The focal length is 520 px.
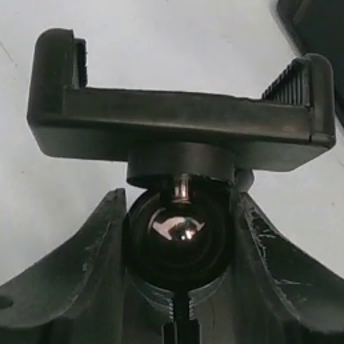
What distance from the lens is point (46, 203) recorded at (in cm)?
30.4

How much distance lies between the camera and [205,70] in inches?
13.48

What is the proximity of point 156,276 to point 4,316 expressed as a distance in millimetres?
64

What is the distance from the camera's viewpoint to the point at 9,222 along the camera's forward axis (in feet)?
0.98

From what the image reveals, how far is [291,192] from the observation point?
0.32 m

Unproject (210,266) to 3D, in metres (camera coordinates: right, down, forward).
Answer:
(0.009, 0.023, 0.129)

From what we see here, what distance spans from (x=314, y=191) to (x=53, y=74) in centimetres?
23.2

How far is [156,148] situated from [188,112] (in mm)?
12

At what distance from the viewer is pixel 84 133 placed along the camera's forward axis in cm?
12.7

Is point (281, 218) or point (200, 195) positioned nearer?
point (200, 195)

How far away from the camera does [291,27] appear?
1.158 ft

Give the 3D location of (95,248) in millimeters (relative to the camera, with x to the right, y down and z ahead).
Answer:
(-14, 14, 100)

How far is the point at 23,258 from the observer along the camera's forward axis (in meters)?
0.29

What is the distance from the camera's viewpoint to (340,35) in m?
0.35

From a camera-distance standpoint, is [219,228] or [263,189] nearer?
[219,228]

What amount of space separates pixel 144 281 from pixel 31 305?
0.06 metres

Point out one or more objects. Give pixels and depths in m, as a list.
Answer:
- phone stand [180, 124]: 0.124 m

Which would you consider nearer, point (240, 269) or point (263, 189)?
point (240, 269)
